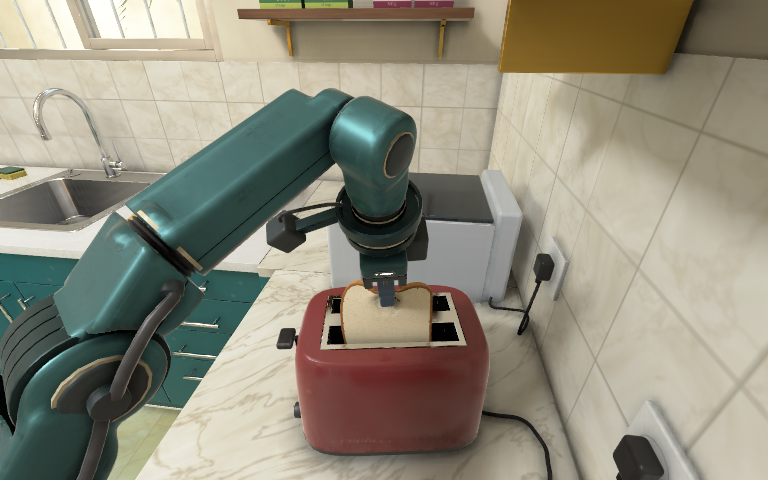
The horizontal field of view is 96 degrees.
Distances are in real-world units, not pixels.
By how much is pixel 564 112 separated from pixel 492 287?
0.37 m

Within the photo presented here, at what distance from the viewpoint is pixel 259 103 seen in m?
1.32

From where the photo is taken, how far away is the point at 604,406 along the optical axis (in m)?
0.43

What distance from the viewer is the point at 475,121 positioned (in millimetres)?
1256

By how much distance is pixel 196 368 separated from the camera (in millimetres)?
1253

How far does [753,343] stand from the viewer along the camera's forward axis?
249mm

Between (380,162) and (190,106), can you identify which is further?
(190,106)

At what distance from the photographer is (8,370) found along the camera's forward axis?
15.1cm

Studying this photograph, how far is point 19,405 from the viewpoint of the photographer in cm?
14.4

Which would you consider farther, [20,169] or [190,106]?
[20,169]

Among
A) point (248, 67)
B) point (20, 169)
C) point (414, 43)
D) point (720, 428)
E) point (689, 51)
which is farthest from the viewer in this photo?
point (20, 169)

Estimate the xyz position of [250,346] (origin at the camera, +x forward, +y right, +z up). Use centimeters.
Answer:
(67.6, -26.2, -20.9)

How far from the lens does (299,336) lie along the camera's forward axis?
45.4 centimetres

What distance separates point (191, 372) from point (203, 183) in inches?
51.54

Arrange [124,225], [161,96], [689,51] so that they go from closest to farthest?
[124,225] → [689,51] → [161,96]

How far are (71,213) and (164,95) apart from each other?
0.70 meters

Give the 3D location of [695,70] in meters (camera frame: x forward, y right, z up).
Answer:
(0.320, 0.289, 0.157)

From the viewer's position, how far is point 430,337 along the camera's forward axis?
44.3 centimetres

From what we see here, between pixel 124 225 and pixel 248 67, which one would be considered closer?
pixel 124 225

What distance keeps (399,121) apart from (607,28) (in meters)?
0.30

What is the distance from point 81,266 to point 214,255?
6.3 centimetres

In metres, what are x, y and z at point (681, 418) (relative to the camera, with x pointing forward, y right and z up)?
(0.310, 0.267, -0.160)

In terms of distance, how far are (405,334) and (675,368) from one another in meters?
0.27
